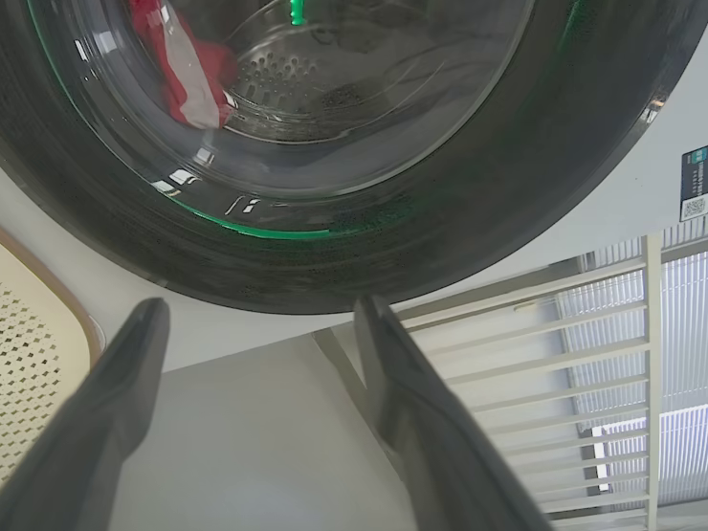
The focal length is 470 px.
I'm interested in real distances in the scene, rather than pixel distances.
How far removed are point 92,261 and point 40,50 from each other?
0.691 feet

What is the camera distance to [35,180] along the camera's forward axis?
31.7 cm

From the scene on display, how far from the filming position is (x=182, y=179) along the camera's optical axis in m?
0.358

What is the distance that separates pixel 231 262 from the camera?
377mm

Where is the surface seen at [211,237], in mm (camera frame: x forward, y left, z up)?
(367, 116, 21)

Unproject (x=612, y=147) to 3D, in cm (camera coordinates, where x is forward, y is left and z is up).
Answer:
(33.7, -16.6, 7.8)

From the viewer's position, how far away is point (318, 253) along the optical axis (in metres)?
0.381

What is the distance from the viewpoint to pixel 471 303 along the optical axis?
1.579 meters

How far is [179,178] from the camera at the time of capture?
1.172 ft

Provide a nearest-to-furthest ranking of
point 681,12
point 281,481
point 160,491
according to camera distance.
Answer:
point 681,12 < point 160,491 < point 281,481

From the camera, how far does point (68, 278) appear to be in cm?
43.1

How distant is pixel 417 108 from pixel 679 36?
163 mm

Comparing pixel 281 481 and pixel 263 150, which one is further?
pixel 281 481

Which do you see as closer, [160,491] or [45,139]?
[45,139]

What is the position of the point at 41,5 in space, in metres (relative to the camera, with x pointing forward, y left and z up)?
(0.267, 0.208, 0.176)

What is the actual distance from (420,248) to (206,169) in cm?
18.5

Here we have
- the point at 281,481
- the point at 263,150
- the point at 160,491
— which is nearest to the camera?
the point at 263,150

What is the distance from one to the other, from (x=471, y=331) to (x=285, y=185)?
1.385m

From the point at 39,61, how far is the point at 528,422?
2.034 meters

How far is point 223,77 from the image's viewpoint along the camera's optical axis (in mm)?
407

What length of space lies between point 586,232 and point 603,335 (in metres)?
1.463

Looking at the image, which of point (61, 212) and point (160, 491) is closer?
point (61, 212)

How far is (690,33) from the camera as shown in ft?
0.971
